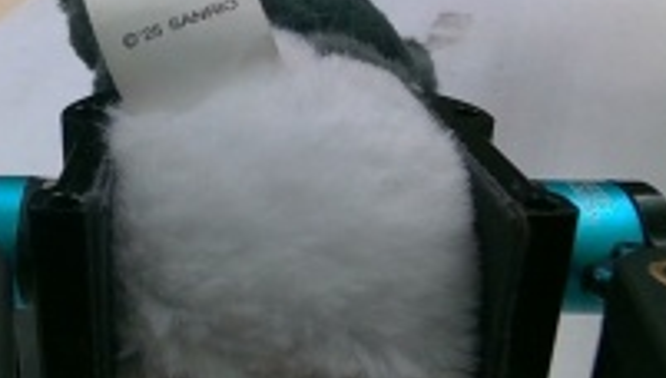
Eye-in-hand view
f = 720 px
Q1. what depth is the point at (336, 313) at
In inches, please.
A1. 3.1

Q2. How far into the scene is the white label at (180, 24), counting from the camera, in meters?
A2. 0.088

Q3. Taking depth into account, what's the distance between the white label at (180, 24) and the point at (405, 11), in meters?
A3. 0.445

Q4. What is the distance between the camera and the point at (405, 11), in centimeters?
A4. 51.5

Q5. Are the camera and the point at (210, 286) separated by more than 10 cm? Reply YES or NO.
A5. NO

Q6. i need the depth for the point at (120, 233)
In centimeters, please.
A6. 8.0

